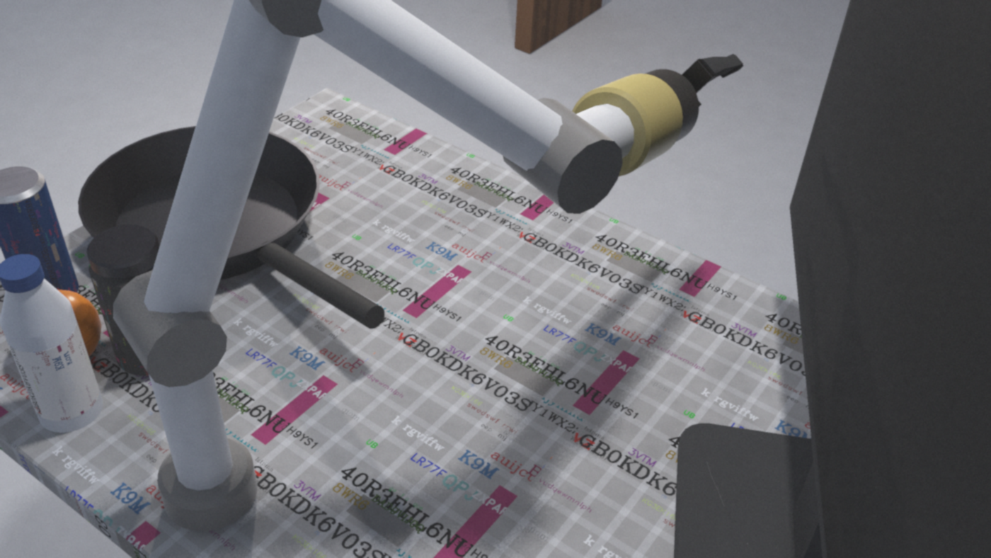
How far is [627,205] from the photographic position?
86.03 inches

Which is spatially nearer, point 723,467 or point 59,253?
point 723,467

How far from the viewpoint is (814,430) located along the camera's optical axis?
70.5cm

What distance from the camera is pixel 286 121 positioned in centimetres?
119.3

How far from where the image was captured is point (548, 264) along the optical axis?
1.011m

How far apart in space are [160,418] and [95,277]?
0.131 meters

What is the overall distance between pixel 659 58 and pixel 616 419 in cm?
200.7

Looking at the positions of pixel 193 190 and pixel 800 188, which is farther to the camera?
pixel 800 188

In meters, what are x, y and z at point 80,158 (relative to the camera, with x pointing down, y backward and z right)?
(-0.273, -2.239, -0.943)

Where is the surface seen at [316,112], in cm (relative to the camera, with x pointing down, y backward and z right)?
(-20.4, -121.0, -22.0)

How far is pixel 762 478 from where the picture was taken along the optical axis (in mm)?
803

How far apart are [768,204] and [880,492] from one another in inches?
68.66

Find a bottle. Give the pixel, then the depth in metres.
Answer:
(47,347), 0.762 metres

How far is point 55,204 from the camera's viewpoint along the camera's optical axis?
2111mm

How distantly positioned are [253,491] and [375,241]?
0.337m

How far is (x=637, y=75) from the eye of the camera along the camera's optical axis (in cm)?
73.6

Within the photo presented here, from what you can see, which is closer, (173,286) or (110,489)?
(173,286)

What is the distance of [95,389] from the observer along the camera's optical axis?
0.827 metres
